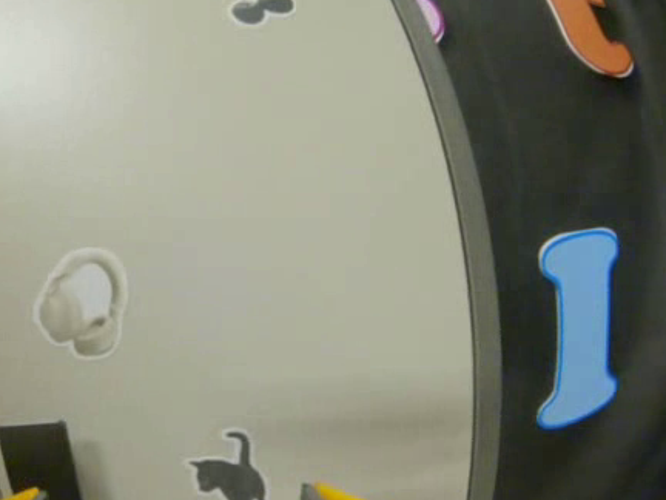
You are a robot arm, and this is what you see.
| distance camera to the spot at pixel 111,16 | 24.2 cm |
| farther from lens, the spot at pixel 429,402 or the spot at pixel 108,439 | the spot at pixel 429,402 |
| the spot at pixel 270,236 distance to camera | 24.7 cm |
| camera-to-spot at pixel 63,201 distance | 22.7 cm |
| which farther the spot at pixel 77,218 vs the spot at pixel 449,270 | the spot at pixel 449,270 |
